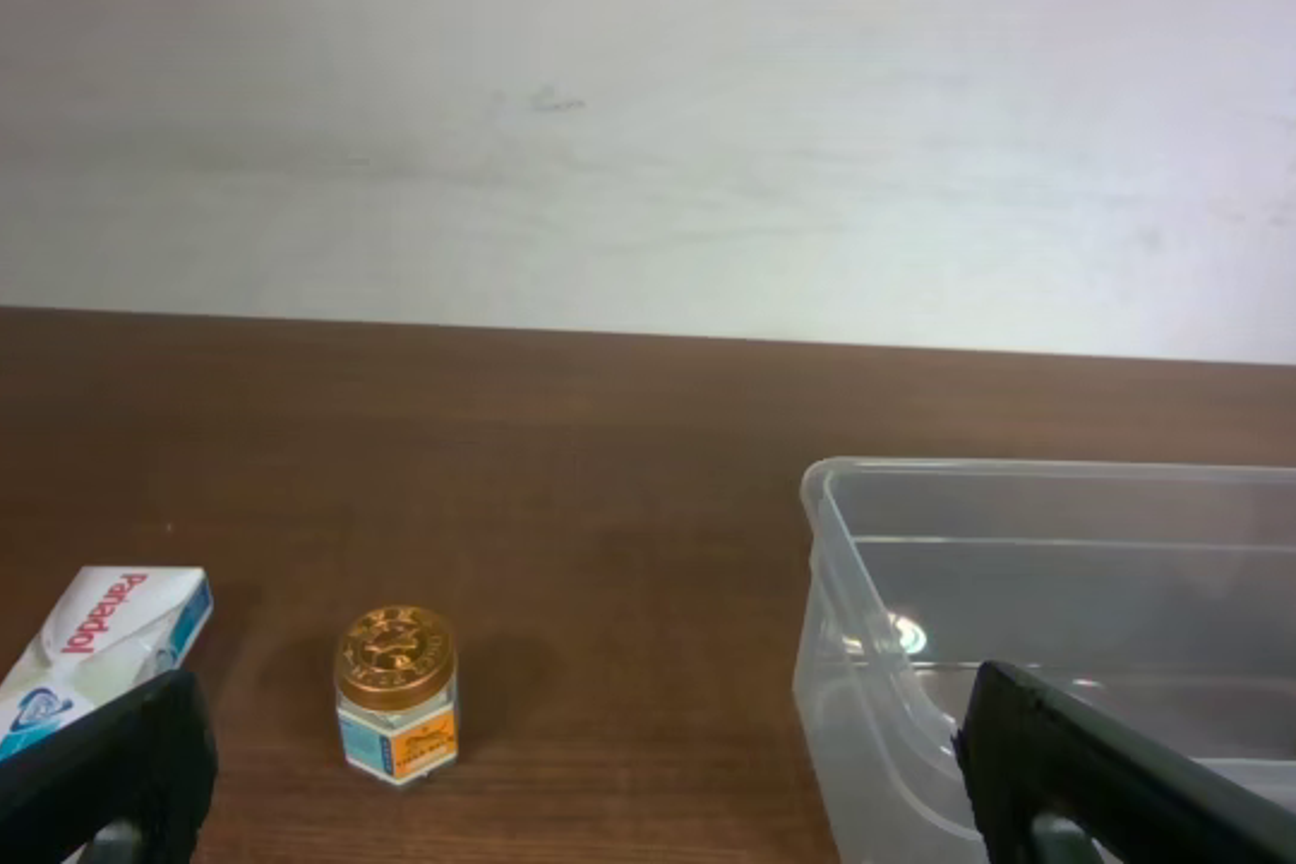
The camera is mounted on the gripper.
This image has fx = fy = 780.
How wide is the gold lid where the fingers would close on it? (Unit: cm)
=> 3.9 centimeters
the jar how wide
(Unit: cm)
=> 3.8 centimeters
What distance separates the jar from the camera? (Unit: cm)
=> 25.3 centimeters
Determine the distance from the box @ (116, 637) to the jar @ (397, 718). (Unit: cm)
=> 11.6 centimeters
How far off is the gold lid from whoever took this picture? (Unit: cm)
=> 26.4 centimeters
